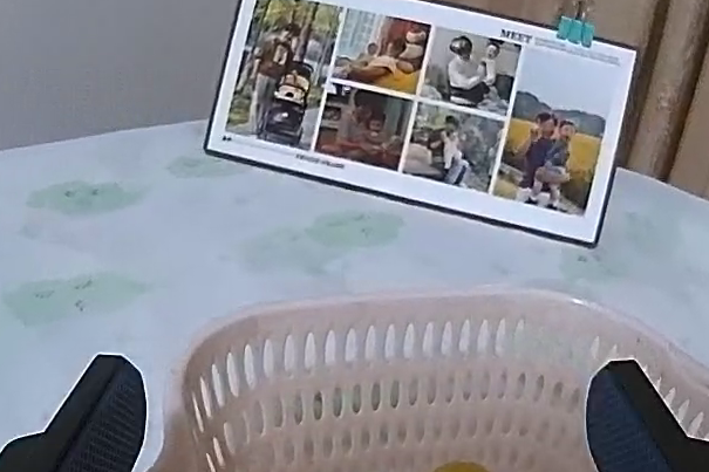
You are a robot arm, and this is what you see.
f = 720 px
[request] 6 centimeters of clearance, enough for the clipped photo card?
A) Yes B) No
[reply] B
[request] how long the clipped photo card in real life
A) 103.8 centimeters B) 54.8 centimeters C) 196.7 centimeters D) 28.9 centimeters
[reply] D
[request] Between the clipped photo card and the basket, which is nearer the lens?
A) the clipped photo card B) the basket
[reply] B
